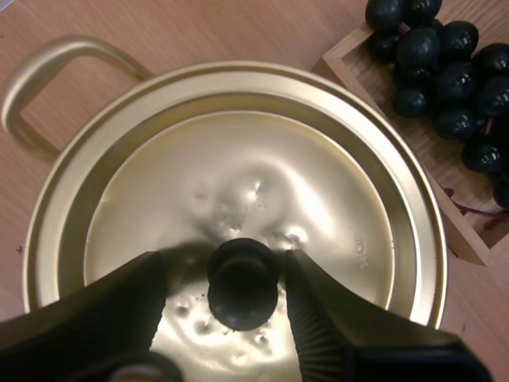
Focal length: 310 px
Query: What's the real length of the black knob, longest dimension? A rough figure will do.
Result: About 3 cm
Query: What's the black knob's width? A rough figure will do.
Result: About 2 cm
Query: For this photo, is the black knob or the pot closer to the camera?
Result: The black knob
